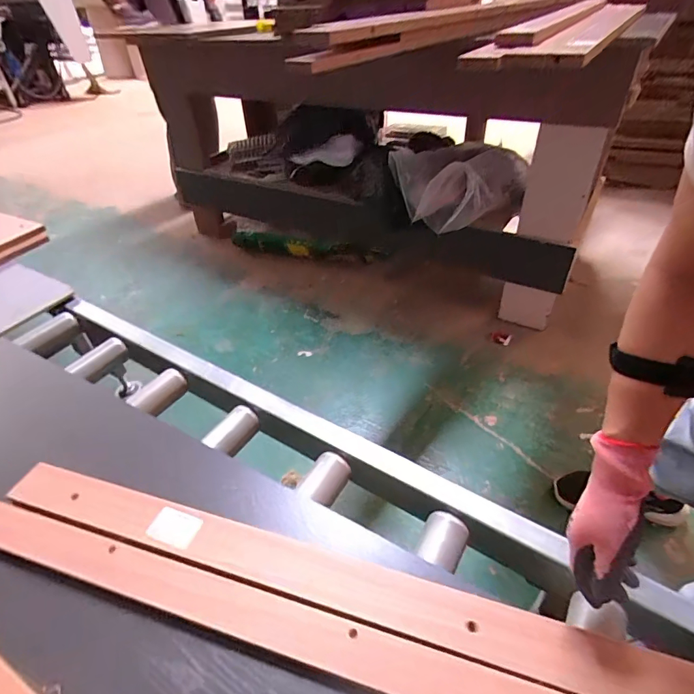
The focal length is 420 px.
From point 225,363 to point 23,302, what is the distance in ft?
1.869

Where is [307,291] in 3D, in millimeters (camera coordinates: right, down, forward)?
(-155, -216, 1656)

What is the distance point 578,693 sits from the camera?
40.8 centimetres

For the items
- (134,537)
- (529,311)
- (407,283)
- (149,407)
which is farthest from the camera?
(407,283)

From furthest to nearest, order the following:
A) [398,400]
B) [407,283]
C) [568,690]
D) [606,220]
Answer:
[606,220], [407,283], [398,400], [568,690]

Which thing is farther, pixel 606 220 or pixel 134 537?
pixel 606 220

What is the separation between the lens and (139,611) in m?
0.491

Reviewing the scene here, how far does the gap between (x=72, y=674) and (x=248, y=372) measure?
0.900 metres

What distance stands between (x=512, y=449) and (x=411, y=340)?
49.3 centimetres

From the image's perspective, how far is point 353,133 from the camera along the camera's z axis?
1.551m

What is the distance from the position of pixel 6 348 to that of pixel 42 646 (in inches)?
26.41

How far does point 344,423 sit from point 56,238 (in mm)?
1921

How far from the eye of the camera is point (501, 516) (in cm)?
58.5

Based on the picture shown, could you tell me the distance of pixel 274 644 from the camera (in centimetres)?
45.4

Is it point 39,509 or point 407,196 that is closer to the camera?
point 39,509

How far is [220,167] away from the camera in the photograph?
1863mm

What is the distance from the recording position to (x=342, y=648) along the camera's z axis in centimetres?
44.7

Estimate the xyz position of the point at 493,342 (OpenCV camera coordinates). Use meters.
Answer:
(0.468, -0.014, 1.351)

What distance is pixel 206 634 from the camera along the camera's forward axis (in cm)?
47.1

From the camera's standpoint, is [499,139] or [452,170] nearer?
[452,170]

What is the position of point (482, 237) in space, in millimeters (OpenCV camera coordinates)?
(445, -361, 1390)

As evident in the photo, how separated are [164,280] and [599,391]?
1643 millimetres

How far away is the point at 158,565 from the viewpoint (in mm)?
517
